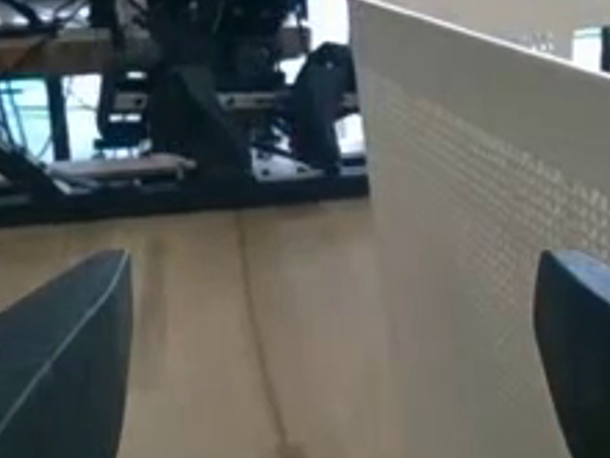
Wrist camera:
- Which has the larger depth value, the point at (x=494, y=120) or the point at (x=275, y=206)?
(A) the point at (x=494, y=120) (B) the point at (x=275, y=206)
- B
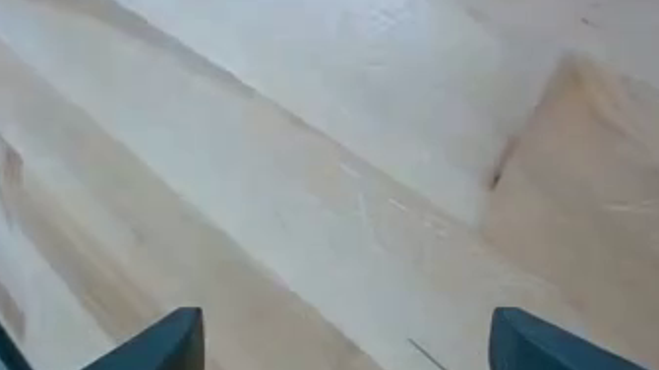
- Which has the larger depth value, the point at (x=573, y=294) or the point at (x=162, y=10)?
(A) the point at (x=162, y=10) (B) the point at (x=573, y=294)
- A
